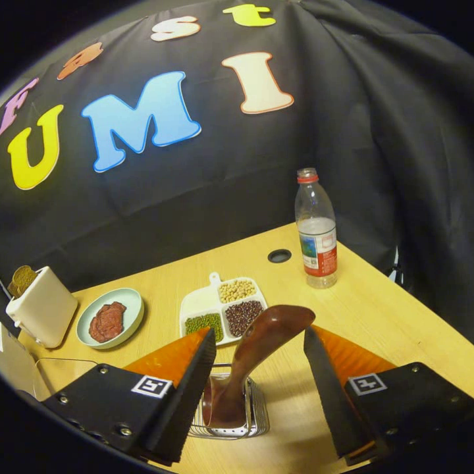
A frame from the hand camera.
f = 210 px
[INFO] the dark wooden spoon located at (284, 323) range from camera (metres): 0.097
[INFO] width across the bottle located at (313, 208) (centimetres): 5.5
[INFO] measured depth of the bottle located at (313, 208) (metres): 0.282
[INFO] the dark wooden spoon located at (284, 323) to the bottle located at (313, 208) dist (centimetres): 21.9
